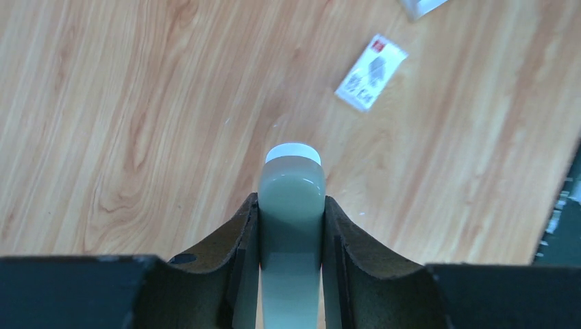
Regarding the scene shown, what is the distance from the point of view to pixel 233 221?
107mm

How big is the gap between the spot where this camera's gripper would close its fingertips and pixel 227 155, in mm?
121

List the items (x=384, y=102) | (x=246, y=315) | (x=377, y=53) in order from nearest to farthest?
(x=246, y=315)
(x=377, y=53)
(x=384, y=102)

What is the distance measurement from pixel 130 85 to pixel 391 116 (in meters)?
0.223

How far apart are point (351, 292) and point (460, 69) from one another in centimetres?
24.8

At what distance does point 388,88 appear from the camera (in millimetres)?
254

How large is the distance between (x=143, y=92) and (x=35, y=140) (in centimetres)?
10.0

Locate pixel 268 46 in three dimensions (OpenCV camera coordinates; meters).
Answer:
(-0.023, -0.102, 0.249)

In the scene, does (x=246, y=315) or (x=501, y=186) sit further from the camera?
(x=501, y=186)

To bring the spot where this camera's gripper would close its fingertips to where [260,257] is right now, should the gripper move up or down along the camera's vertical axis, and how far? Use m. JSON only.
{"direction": "down", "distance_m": 0.023}

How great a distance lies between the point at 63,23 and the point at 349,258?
0.987 ft

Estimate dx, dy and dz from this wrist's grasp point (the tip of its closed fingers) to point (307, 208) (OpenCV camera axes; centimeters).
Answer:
(0.6, -0.1, -3.0)

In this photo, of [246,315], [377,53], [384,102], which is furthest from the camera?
[384,102]

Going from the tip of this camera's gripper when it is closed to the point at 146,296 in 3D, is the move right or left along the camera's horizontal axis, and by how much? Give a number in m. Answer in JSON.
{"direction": "left", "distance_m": 0.017}

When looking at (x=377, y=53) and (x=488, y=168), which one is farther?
(x=488, y=168)

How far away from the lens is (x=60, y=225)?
25.1 centimetres

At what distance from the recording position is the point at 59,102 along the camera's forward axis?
246 mm

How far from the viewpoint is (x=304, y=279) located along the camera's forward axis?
0.455ft

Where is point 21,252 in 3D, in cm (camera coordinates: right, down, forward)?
(-23.5, 7.3, 25.1)

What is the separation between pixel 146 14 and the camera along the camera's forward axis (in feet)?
0.804

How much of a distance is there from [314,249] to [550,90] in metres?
0.272

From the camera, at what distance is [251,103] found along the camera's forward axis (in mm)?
251

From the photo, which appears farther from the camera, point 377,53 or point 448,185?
point 448,185

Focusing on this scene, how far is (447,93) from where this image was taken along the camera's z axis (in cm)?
25.6

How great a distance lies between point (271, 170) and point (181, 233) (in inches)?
6.68

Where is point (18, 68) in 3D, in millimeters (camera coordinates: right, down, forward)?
(-230, -82, 244)

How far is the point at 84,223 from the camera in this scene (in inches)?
9.91
